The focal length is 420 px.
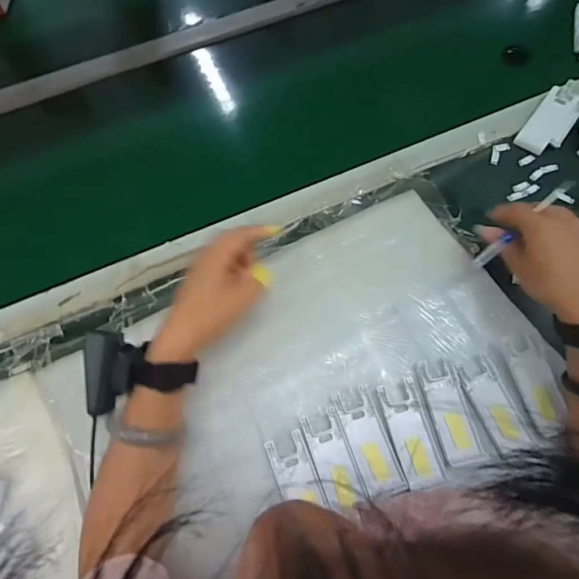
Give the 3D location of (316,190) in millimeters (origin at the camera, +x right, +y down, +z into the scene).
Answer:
(35, -129, 547)

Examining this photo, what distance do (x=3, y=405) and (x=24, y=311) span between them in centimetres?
10.8

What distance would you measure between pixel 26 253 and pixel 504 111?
3.875 ft

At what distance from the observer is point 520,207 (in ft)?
1.442

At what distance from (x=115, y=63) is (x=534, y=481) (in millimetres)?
773

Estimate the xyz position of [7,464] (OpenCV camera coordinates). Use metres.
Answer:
(-0.278, 0.173, 0.413)

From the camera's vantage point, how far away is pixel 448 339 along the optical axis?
46.5 cm

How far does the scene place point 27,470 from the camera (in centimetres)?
41.2

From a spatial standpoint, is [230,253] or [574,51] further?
[574,51]

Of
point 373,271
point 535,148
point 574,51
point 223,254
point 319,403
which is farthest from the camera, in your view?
point 574,51

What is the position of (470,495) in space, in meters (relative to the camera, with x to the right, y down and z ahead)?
(0.146, 0.166, 0.336)

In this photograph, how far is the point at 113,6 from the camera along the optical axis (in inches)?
28.12

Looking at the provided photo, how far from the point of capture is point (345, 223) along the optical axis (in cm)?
51.9

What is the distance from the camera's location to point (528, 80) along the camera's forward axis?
0.579 m

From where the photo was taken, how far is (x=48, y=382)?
450mm

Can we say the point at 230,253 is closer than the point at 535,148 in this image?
Yes

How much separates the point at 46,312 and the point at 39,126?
2.462 feet

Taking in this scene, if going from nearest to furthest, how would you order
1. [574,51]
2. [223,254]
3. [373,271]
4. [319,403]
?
[223,254] < [319,403] < [373,271] < [574,51]

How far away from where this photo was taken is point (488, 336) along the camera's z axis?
46.2 centimetres

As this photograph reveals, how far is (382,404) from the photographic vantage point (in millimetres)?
432

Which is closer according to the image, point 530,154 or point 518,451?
point 518,451

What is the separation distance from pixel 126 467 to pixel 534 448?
15.33 inches

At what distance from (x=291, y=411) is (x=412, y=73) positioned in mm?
527
